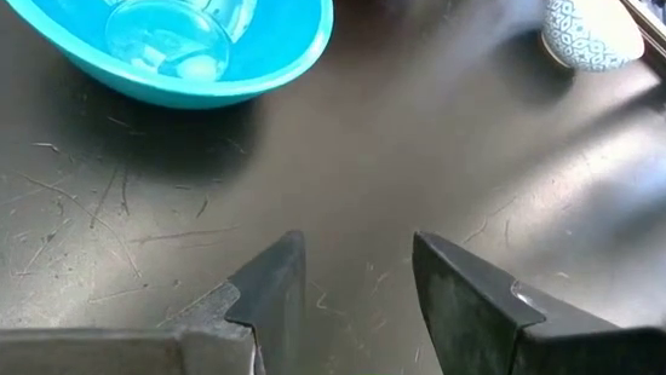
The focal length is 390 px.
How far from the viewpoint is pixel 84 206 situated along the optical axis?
180 millimetres

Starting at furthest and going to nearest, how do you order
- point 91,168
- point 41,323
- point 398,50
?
point 398,50
point 91,168
point 41,323

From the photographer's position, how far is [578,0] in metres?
0.416

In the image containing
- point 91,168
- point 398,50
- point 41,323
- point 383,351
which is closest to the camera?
point 41,323

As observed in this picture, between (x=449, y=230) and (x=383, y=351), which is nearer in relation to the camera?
(x=383, y=351)

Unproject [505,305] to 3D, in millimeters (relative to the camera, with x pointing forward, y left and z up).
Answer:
(65, -28, -19)

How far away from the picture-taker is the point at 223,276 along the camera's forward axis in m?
0.198

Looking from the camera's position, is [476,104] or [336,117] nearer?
[336,117]

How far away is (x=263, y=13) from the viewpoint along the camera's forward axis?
9.12 inches

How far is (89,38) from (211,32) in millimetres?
69

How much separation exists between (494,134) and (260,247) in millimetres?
249

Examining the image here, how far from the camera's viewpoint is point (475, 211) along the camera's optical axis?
0.306 m

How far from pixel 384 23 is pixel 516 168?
6.91 inches

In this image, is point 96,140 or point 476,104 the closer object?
point 96,140

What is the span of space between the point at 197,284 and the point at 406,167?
0.167 m

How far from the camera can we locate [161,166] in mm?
206

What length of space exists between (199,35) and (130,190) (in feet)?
0.355

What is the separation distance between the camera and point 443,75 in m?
0.356

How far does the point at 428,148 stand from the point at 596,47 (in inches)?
10.27

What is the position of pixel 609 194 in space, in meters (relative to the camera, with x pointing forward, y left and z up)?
(0.416, -0.290, -0.007)

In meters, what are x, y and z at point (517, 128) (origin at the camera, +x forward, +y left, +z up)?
(0.380, -0.177, 0.057)

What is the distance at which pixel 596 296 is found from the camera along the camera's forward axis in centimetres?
34.0

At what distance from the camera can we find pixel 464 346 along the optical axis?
0.076 metres
